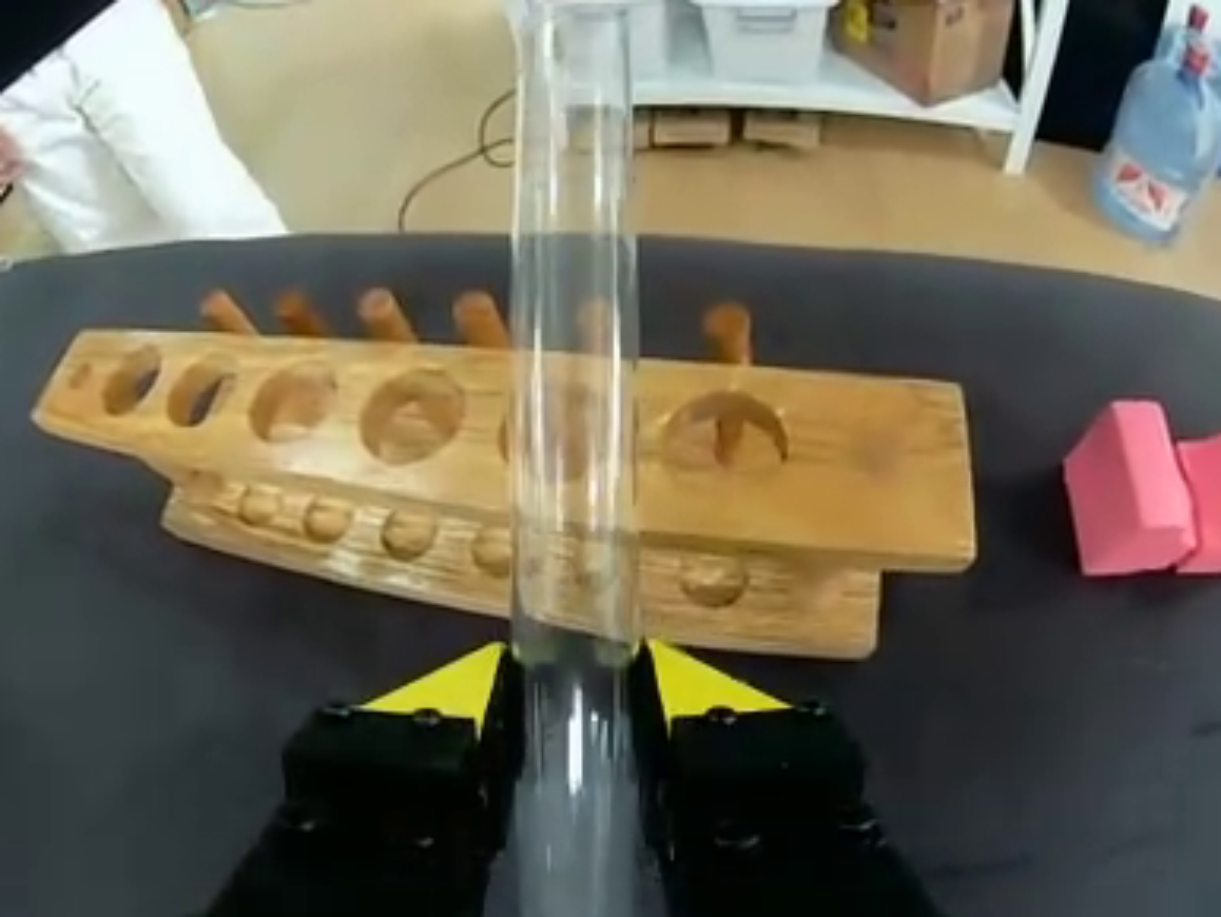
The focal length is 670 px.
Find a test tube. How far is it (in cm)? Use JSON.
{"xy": [567, 305], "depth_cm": 10.2}
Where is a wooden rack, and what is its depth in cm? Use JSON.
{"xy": [827, 501], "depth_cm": 10.4}
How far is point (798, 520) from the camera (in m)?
0.10
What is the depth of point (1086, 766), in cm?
13.2
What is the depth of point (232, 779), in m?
0.17
